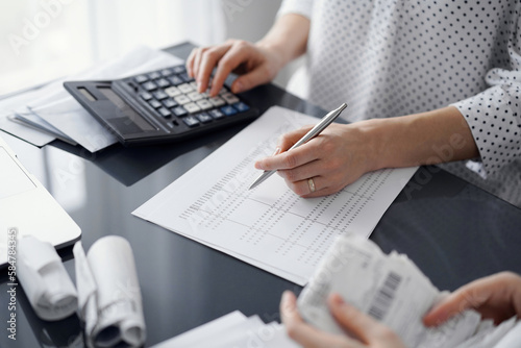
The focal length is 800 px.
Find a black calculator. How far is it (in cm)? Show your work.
Location: (159, 105)
Edge pixels: (66, 89), (257, 114)
Size in pixels = √((257 - 66)² + (114 - 89)²) = 193 px
Physical size ≈ 21.7 cm
Depth = focal length × physical size / size in pixels = 800 × 21.7 / 193 = 89.9 cm
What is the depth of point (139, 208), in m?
0.776
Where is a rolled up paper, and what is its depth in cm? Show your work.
Location: (45, 279)
Edge pixels: (25, 237), (63, 318)
Size in pixels = √((63 - 25)² + (318 - 237)²) = 89 px
Physical size ≈ 7.4 cm
Depth = focal length × physical size / size in pixels = 800 × 7.4 / 89 = 66.5 cm
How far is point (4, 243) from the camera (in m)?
0.711
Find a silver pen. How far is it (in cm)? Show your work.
Location: (305, 139)
Edge pixels: (248, 189), (345, 103)
Size in pixels = √((345 - 248)² + (189 - 103)²) = 130 px
Physical size ≈ 13.1 cm
Depth = focal length × physical size / size in pixels = 800 × 13.1 / 130 = 80.6 cm
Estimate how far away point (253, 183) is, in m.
0.801
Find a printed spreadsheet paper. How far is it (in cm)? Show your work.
Location: (268, 204)
Edge pixels: (134, 210), (387, 206)
Size in pixels = √((387 - 134)² + (210 - 206)²) = 253 px
Physical size ≈ 24.6 cm
Depth = focal length × physical size / size in pixels = 800 × 24.6 / 253 = 77.8 cm
